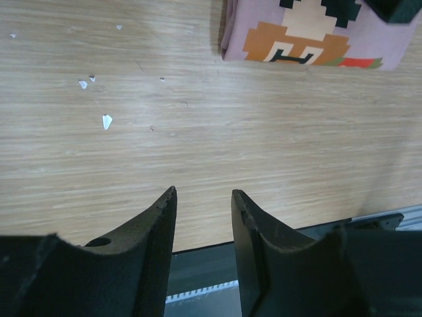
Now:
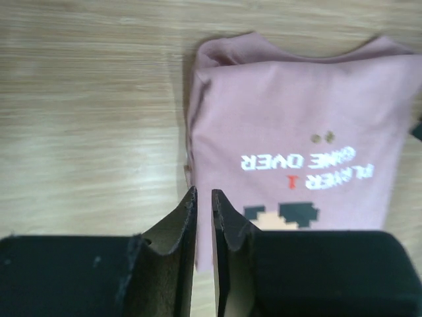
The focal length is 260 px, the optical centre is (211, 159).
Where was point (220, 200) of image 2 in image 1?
on the gripper
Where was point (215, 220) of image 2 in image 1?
on the gripper
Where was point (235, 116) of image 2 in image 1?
out of view
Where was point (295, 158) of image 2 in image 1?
out of view
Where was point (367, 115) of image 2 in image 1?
out of view
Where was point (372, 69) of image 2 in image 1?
out of view
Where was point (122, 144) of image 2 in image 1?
out of view
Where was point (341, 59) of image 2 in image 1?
out of view
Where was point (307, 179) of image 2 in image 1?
out of view
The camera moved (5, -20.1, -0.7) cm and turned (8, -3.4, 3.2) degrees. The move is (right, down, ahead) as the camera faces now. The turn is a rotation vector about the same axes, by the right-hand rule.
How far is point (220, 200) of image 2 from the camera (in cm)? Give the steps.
Same point in image 1: it moves with the camera, so can't triangulate
Depth by eye ≈ 11.8 cm
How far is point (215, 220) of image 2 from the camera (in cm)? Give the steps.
Same point in image 1: it moves with the camera, so can't triangulate
Depth by eye ≈ 9.5 cm
